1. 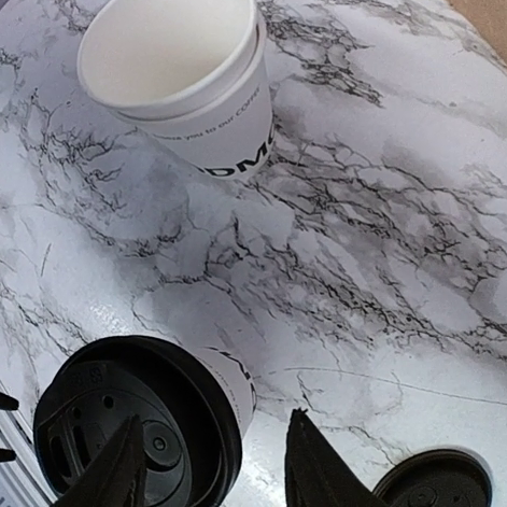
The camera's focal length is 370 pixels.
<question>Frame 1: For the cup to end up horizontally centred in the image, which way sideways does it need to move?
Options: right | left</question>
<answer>right</answer>
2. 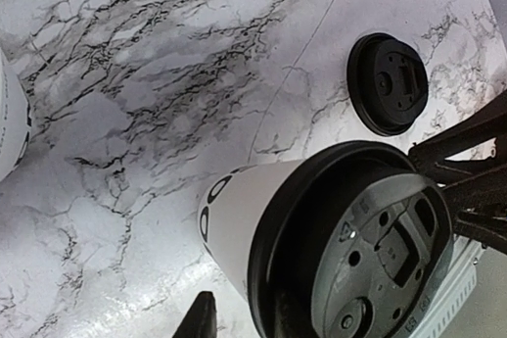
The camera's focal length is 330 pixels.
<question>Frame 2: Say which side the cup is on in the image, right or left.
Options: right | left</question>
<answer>right</answer>
